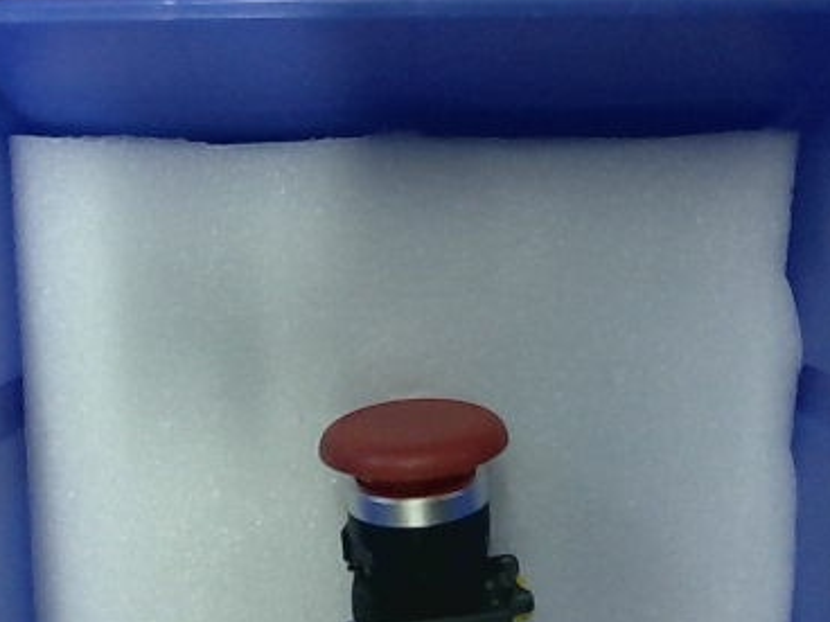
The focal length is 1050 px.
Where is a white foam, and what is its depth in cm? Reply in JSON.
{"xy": [224, 300], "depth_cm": 22.9}
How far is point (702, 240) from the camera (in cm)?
22.9
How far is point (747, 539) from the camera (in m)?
0.237
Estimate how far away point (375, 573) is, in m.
0.210
